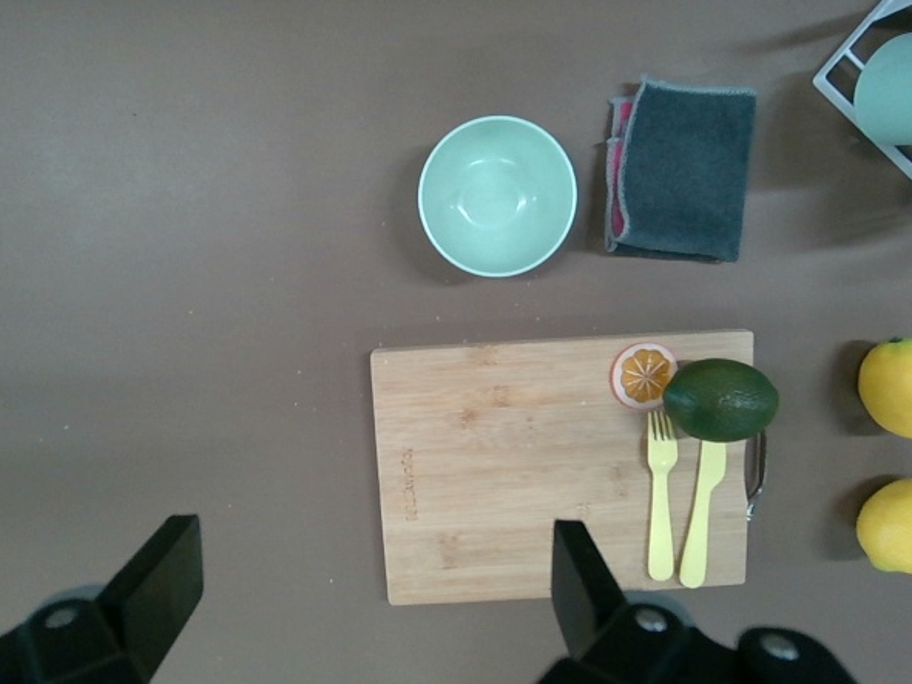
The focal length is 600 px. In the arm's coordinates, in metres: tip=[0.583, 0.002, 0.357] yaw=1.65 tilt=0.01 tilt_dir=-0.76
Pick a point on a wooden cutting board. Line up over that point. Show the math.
Wooden cutting board: pixel (543, 468)
Spot straight below the gripper: (408, 334)
Gap right in the image: about 0.117 m
Gap up in the image: about -0.120 m
Image right, in the arm's axes = (cos(yaw), sin(yaw)) = (cos(1.65), sin(1.65)) = (-0.079, 0.997)
Image up, in the arm's axes = (-sin(yaw), cos(yaw)) = (-0.997, -0.079)
Move = gap right * image right + gap up * image up = 0.117 * (-0.079, 0.997) + (-0.120) * (-0.997, -0.079) = (0.110, 0.126) m
New position = tip + move = (0.583, 0.002) + (0.110, 0.126) = (0.693, 0.128) m
Length of the move = sqrt(0.110^2 + 0.126^2) = 0.167 m
Lined up already (within 0.02 m)? 0.167 >= 0.02, so no
